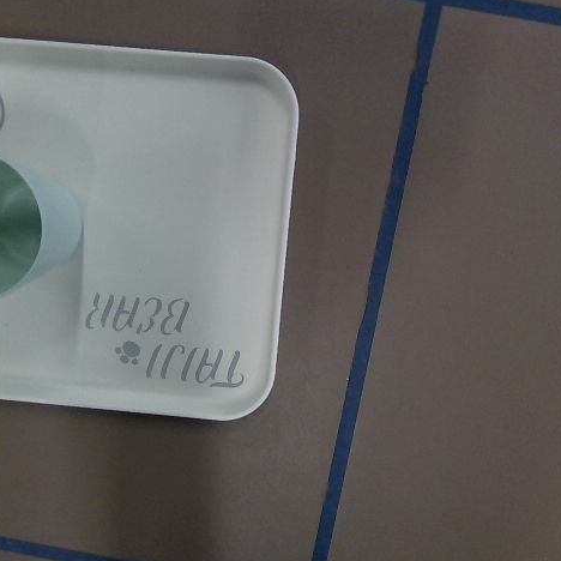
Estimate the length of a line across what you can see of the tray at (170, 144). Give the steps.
Real span ≈ 22.5 cm
Opposite edges: (61, 404), (89, 46)
Span in the image = √((89 − 61)² + (404 − 46)²) = 359 px
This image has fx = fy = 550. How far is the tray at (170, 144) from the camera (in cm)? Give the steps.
Distance from the camera = focal length × real span ÷ span in the image = 550 × 22.5 ÷ 359 = 34.5 cm
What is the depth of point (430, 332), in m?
0.355
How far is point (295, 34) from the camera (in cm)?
33.5
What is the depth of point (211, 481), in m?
0.369
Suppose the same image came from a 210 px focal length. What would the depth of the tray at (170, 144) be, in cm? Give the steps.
Distance from the camera = focal length × real span ÷ span in the image = 210 × 22.5 ÷ 359 = 13.2 cm
